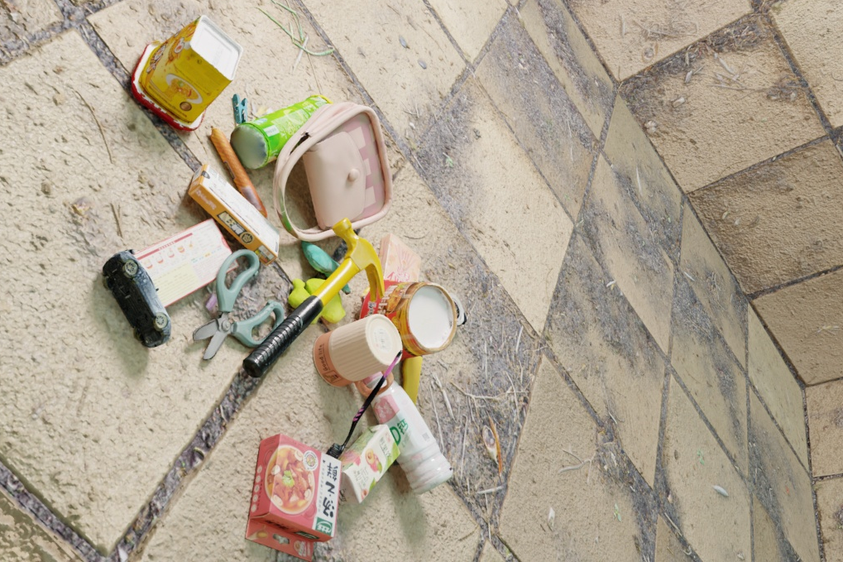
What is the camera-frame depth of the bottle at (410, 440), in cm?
114.3
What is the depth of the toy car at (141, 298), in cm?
89.6
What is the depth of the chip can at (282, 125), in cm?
119.8
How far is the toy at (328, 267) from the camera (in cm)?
117.3
